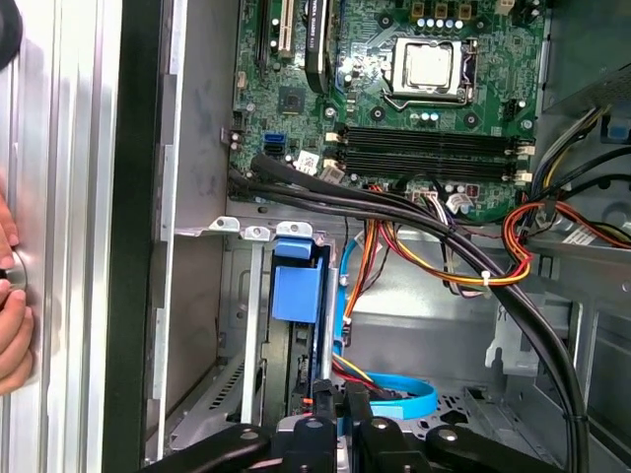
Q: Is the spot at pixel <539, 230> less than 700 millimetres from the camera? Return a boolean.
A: true
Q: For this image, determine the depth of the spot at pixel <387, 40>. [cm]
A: 31.6
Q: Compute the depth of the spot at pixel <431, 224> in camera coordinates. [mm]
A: 259
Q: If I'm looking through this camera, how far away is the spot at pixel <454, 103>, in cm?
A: 31.3
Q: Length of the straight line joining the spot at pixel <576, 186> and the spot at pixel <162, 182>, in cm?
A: 31.9
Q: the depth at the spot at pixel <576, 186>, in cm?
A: 31.9
